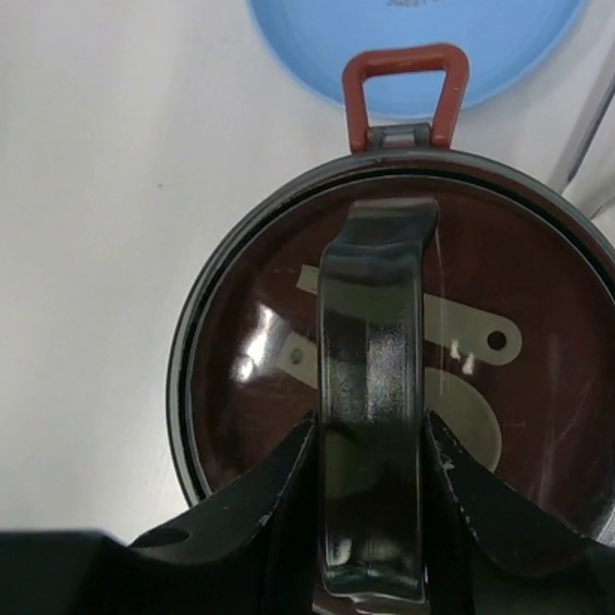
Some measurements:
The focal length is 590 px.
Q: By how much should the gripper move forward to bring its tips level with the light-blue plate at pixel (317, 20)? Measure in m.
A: about 0.286m
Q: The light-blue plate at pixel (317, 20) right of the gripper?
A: no
